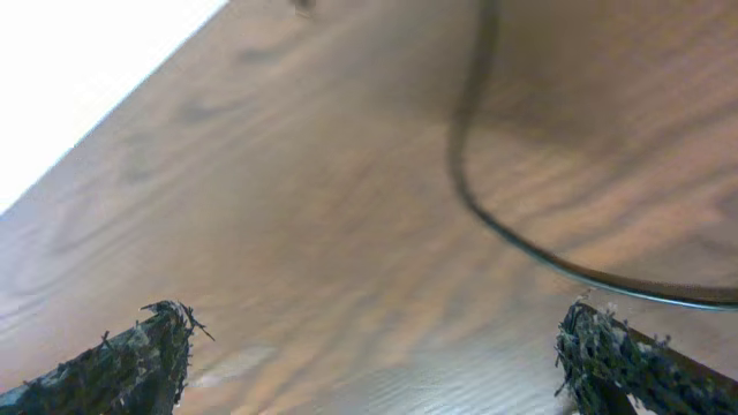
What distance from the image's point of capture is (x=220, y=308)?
30.8 centimetres

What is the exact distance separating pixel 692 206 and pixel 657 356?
16.8 centimetres

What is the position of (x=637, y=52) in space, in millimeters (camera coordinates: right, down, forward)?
(150, -85, 205)

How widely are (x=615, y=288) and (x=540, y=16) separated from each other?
0.166m

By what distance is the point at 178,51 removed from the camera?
0.366 m

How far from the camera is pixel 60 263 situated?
408 mm

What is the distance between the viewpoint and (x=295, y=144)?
0.966 feet

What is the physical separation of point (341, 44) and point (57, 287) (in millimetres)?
403

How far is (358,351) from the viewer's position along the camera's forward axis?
0.254m

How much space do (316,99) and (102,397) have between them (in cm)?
25.4

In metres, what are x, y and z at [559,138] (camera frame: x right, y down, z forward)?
(0.113, -0.039, 0.217)

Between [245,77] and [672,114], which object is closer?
[672,114]

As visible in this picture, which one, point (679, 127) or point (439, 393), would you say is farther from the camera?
point (439, 393)

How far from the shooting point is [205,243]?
32.2cm

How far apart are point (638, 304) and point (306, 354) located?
208 millimetres

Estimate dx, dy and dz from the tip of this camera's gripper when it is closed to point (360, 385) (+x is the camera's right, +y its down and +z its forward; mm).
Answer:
(-3, 86, 155)

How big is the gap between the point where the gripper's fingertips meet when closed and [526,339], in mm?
155

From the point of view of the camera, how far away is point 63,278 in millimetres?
402

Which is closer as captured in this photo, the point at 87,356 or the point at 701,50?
the point at 87,356

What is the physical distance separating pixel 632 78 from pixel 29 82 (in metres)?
0.483

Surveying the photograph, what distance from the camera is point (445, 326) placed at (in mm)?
232

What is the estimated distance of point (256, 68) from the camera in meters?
0.320

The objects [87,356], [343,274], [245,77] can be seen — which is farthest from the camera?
[245,77]

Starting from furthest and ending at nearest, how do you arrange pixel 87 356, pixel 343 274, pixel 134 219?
pixel 134 219 → pixel 343 274 → pixel 87 356

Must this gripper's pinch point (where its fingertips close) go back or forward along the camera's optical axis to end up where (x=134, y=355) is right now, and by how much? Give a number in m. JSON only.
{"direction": "back", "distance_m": 0.021}

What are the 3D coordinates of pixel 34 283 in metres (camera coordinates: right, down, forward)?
(-0.381, 0.089, 0.425)

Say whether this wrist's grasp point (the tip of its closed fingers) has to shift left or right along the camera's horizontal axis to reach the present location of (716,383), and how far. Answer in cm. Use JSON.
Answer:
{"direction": "right", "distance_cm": 5.5}
